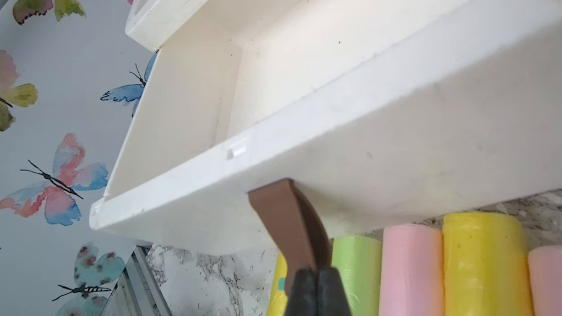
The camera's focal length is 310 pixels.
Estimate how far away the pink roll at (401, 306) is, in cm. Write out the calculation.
Actual span ≈ 4.3 cm
Opposite edges: (379, 306), (443, 306)
Span in pixels = 443 - 379 = 64 px
Depth = focal length * actual span / span in pixels = 310 * 4.3 / 64 = 20.8 cm
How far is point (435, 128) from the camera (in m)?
0.073
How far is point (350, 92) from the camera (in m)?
0.074
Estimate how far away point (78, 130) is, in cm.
55.7
